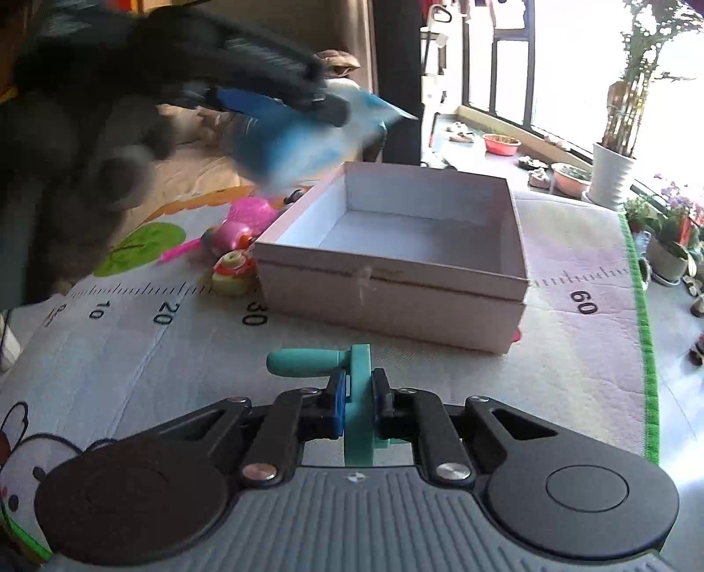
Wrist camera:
> Would the surface at 488,245 be more than 50 cm from the camera in this shot? Write 1 for yes and 0 for no.
0
> Would the surface at 476,148 be more than 100 cm from the camera in this shot? Write 1 for yes and 0 for no.
1
> Would the surface at 293,429 be more than 3.4 cm from the camera in this shot? Write 1 for yes and 0 for no.
1
> Would the surface at 188,130 be more than 300 cm from the camera in this shot? Write 1 for yes and 0 for no.
0
